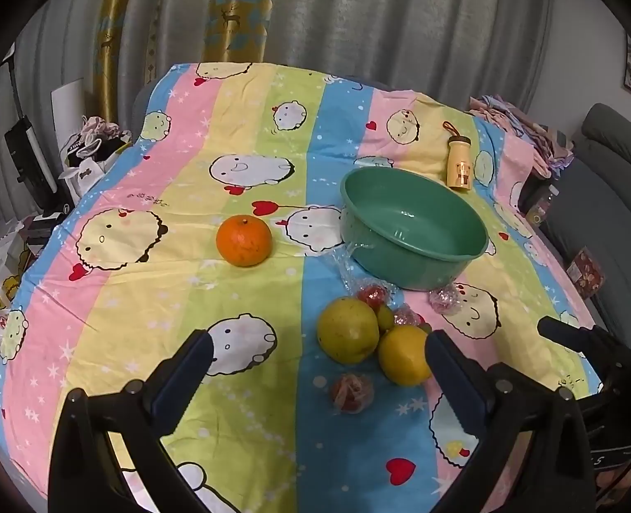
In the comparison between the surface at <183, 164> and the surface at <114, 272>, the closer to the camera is the surface at <114, 272>.
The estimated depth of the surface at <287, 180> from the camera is 448 millimetres.
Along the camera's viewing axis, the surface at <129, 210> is 314 millimetres out.
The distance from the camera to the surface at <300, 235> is 340 millimetres.
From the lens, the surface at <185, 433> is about 142 millimetres away.
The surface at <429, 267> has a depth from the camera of 236 millimetres.
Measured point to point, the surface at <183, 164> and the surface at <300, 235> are 316 millimetres apart.
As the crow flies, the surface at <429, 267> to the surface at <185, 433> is 269 millimetres.
